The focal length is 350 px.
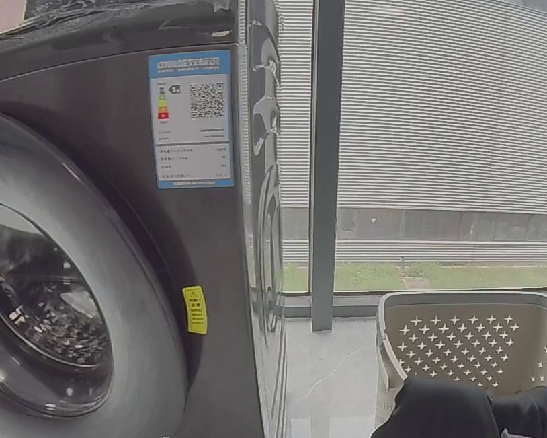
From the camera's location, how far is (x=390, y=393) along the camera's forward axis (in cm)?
43.3

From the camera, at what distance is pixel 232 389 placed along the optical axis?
365mm

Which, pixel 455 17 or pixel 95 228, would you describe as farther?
pixel 455 17

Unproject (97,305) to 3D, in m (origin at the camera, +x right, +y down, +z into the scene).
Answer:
(-0.174, 0.079, 0.324)

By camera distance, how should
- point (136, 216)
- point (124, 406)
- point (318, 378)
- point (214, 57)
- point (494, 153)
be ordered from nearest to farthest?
1. point (214, 57)
2. point (136, 216)
3. point (124, 406)
4. point (318, 378)
5. point (494, 153)

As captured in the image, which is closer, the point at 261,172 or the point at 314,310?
the point at 261,172

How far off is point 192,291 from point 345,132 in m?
0.829

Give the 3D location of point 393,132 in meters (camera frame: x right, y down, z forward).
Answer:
(0.356, -0.270, 1.018)

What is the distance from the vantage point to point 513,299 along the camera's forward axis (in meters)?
0.564

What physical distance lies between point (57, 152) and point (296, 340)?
90.6 cm

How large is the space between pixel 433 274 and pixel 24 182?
3.914 feet

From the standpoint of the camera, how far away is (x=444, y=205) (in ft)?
3.523

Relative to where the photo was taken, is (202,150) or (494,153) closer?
(202,150)

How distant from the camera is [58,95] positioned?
11.03 inches

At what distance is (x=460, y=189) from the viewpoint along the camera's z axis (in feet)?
3.455

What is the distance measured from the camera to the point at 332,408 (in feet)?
2.469

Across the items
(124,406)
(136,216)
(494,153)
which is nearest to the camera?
(136,216)

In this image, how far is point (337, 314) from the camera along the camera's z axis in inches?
44.22

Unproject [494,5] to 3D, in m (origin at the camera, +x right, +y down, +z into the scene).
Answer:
(0.641, -0.685, 0.866)

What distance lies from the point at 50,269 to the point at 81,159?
0.225 metres

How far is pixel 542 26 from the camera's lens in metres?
0.862

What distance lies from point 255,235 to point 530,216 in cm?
117.3

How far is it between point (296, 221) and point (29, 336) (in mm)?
764
